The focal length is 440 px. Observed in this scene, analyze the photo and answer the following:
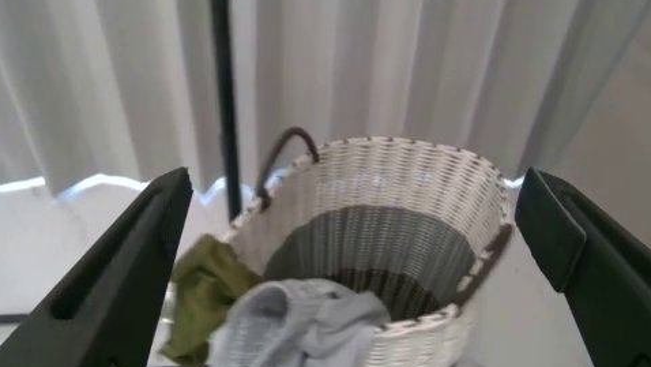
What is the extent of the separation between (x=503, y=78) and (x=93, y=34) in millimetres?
1084

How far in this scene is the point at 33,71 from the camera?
110.2cm

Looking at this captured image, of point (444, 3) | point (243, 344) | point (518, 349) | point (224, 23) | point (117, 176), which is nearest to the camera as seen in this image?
point (243, 344)

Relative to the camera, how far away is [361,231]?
829mm

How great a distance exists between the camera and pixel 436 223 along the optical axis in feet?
2.65

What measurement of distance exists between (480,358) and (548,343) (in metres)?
0.18

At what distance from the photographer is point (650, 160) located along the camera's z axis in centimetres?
97.1

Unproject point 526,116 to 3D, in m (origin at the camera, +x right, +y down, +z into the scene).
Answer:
(0.600, -0.200, 1.320)

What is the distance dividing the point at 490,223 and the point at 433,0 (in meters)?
0.65

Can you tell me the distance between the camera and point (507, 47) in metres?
1.18

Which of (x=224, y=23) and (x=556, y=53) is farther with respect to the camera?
(x=556, y=53)

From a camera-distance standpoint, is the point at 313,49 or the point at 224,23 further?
the point at 313,49

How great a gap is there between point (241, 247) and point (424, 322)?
0.821 feet

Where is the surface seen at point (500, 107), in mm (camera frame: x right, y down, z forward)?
(510, -223, 1291)

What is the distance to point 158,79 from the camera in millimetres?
1167

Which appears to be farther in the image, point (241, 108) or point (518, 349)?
point (241, 108)

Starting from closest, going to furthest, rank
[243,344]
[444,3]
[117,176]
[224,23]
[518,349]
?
1. [243,344]
2. [224,23]
3. [518,349]
4. [444,3]
5. [117,176]

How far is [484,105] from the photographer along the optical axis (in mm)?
1267

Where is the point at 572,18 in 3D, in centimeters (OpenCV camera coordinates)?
(65.4, -43.7, 116.9)

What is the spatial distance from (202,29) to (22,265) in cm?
71.8

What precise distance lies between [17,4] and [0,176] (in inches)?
20.79

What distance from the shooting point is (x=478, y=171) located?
2.402 ft

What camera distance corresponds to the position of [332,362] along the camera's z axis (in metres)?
0.43
